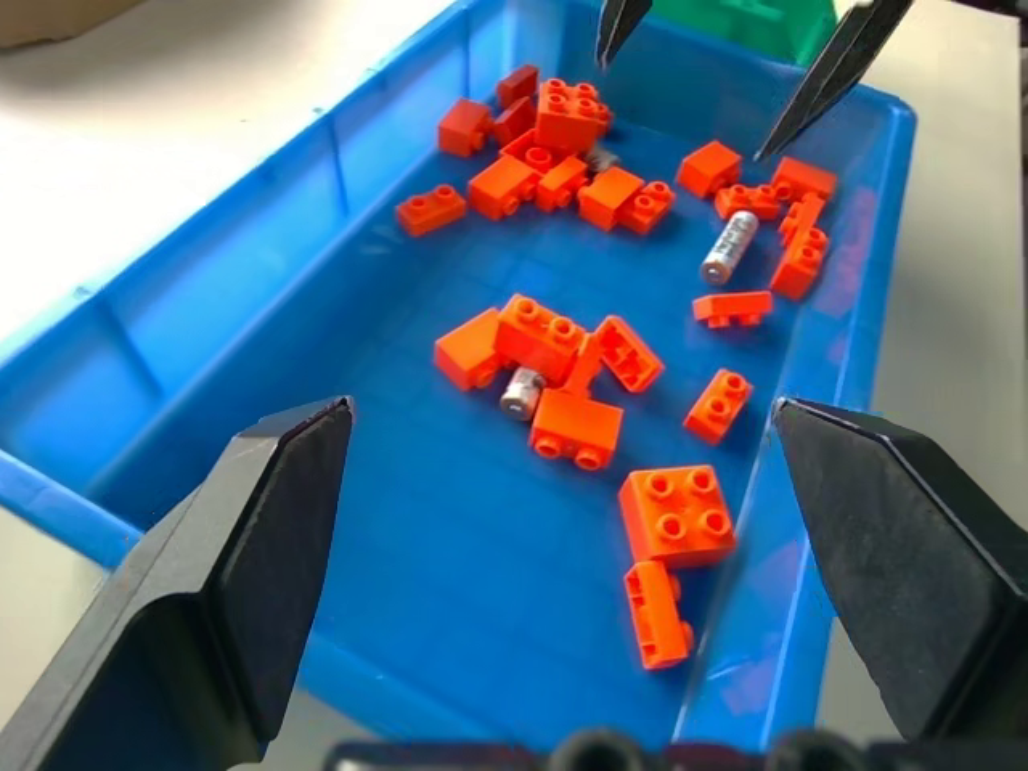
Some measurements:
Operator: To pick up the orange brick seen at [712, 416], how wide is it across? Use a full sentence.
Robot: The orange brick seen at [712, 416] has a width of 1.5 cm.
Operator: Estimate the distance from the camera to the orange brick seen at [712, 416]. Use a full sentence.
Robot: The estimated depth of the orange brick seen at [712, 416] from the camera is 23.6 cm.
